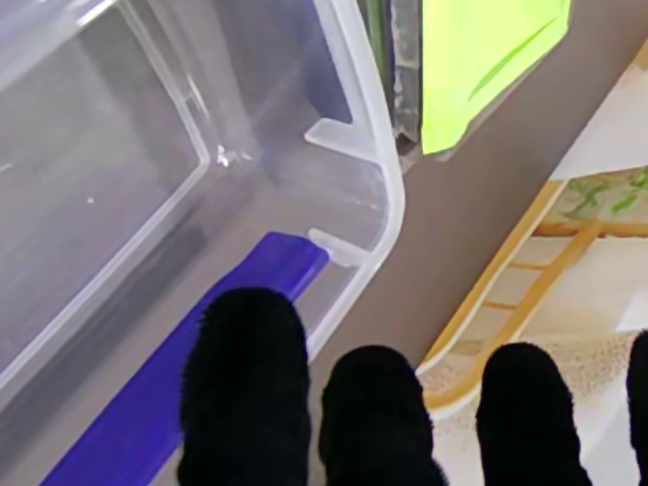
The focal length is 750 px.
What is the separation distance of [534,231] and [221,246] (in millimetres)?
332

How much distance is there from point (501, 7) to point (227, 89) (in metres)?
0.111

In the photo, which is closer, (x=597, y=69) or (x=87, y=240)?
(x=87, y=240)

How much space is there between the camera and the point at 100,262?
0.846 ft

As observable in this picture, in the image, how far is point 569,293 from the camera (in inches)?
19.78

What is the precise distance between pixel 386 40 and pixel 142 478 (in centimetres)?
15.4

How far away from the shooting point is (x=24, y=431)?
251 mm

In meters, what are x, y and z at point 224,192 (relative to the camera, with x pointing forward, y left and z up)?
(0.280, 0.032, 0.017)

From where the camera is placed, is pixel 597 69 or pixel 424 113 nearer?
pixel 424 113

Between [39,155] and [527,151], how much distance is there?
38.0cm

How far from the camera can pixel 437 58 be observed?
26.6cm

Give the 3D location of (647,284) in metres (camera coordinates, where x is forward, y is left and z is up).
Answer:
(0.481, -0.220, -0.028)

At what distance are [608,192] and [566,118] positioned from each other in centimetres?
7.1

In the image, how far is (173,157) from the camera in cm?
26.4

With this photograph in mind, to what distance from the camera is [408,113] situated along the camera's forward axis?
27.8cm

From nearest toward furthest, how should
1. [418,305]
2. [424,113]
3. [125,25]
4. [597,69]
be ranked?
[125,25], [424,113], [418,305], [597,69]

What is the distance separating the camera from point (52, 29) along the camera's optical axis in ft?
0.467

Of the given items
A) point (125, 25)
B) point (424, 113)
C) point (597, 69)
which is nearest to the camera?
point (125, 25)

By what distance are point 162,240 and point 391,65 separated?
3.81 inches

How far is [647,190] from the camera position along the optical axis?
0.540 metres

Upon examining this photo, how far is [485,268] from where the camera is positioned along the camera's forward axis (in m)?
0.540

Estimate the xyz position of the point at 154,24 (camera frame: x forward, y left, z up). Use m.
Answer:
(0.240, 0.046, 0.063)
